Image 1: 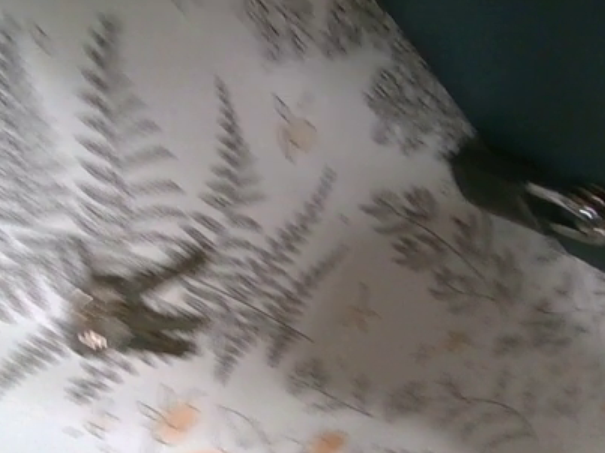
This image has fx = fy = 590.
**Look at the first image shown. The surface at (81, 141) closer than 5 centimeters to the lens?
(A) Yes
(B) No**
B

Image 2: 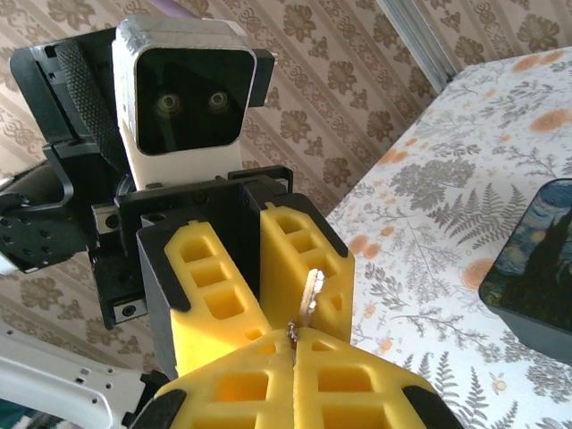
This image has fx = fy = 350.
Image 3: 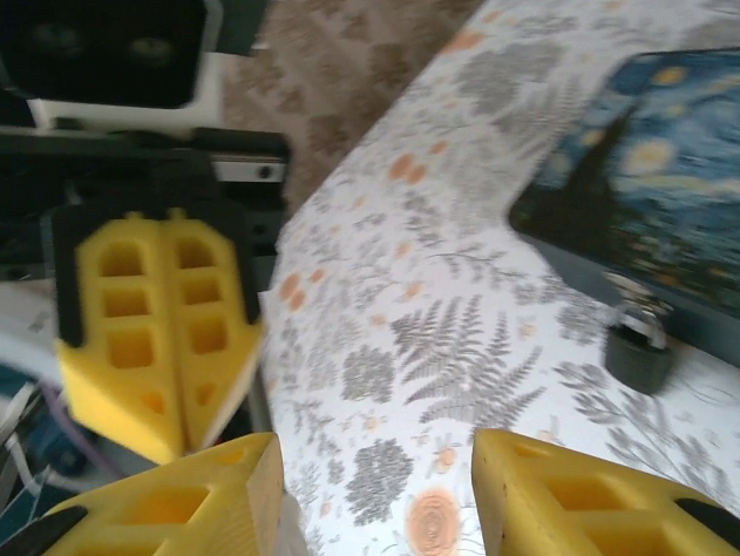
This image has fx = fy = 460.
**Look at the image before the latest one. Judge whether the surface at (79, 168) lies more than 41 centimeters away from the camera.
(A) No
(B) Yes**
A

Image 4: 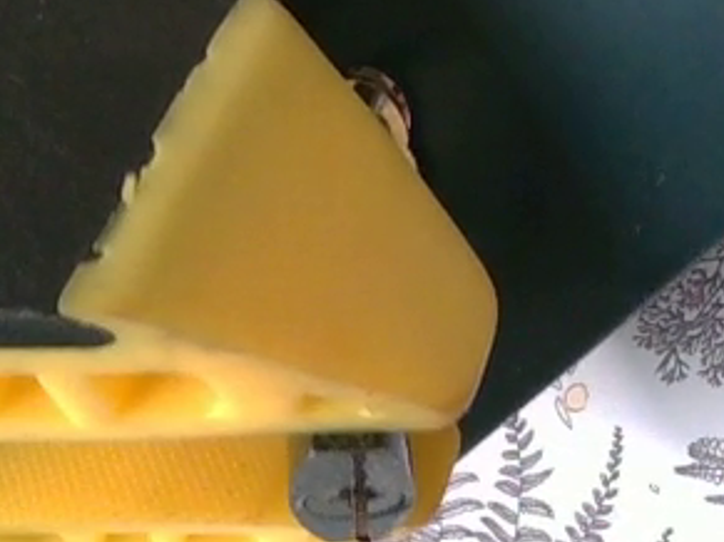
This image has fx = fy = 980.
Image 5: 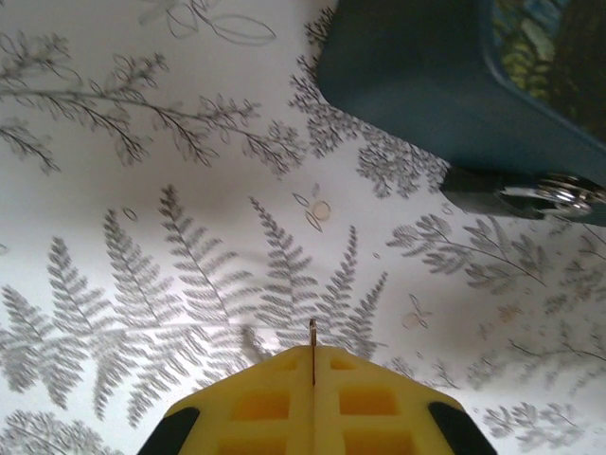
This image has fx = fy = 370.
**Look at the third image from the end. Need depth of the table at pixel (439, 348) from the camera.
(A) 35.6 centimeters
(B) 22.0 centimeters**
A

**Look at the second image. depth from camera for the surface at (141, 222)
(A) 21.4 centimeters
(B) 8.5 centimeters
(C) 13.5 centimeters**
C

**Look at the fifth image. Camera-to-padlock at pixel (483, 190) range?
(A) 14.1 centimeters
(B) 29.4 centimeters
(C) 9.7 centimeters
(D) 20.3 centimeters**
A

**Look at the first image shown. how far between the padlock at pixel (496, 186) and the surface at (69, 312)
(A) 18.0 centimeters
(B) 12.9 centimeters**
B

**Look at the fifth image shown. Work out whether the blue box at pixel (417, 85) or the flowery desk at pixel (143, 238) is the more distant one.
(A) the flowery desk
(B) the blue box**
A

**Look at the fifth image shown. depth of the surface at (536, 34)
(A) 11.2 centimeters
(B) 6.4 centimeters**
B

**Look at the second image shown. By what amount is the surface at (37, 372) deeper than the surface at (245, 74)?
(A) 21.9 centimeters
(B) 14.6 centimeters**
A

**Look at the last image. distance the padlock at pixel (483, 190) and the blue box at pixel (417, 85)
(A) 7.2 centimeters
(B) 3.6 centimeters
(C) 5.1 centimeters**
A

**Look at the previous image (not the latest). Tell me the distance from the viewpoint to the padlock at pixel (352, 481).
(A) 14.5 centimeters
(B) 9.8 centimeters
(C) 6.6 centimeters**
B

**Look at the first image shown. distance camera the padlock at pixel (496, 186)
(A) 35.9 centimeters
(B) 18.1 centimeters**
B

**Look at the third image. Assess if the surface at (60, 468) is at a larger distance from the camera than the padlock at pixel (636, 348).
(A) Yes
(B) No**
A

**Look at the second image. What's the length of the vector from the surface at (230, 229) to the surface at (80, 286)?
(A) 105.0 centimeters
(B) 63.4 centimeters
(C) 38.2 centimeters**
B

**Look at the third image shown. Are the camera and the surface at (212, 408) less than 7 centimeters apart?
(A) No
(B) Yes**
A

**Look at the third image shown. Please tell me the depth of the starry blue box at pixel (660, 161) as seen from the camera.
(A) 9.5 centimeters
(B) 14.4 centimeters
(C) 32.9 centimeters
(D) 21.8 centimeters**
D

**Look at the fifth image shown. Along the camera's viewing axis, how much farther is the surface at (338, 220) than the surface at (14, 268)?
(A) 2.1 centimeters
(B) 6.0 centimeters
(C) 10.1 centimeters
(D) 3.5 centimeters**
D

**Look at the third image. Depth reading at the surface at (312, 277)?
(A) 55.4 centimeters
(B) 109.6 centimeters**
A

